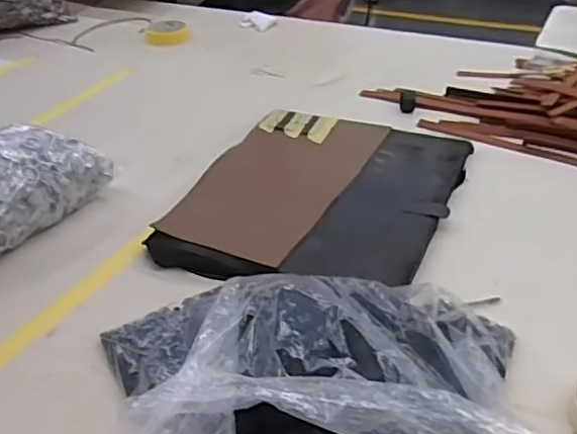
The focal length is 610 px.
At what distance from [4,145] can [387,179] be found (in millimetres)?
434

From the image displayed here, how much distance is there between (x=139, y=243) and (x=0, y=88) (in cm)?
50.0

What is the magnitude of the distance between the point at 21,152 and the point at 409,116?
56.0 centimetres

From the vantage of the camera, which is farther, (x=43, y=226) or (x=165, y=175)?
(x=165, y=175)

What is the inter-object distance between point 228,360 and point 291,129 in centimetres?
47.1

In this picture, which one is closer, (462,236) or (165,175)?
(462,236)

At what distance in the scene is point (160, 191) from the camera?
755 mm

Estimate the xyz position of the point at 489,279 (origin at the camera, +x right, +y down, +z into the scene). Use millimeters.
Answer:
(188, 60, 625)

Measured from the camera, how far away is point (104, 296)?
0.58m

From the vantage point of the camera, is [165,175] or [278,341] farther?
[165,175]

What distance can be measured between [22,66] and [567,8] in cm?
114.1

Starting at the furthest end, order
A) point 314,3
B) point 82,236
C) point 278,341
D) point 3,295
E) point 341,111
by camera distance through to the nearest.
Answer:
1. point 314,3
2. point 341,111
3. point 82,236
4. point 3,295
5. point 278,341

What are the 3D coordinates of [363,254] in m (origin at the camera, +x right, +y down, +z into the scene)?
(0.070, 0.036, 0.612)

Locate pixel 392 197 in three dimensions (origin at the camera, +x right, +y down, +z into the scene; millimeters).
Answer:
(109, -21, 687)

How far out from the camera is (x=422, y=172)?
0.76 metres

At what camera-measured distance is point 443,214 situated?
0.70 metres

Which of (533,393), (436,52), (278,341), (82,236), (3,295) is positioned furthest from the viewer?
(436,52)

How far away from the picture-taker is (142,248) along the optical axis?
2.083 feet

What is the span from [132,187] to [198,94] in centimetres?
32.4

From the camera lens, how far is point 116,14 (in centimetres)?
128.5

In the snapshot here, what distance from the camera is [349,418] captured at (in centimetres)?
36.7

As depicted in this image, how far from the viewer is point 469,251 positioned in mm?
658

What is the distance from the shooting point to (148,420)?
0.38 metres
